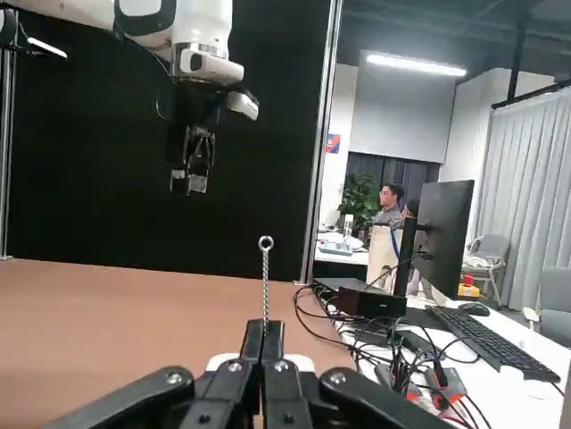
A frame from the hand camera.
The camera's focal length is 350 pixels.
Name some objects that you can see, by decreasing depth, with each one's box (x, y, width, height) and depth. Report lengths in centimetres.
1. yellow object: [458, 283, 22, 15], 145.6 cm
2. black computer mouse: [459, 302, 31, 14], 127.8 cm
3. black computer monitor: [412, 181, 62, 118], 104.1 cm
4. black box: [335, 287, 72, 32], 101.0 cm
5. black computer keyboard: [426, 307, 134, 76], 88.7 cm

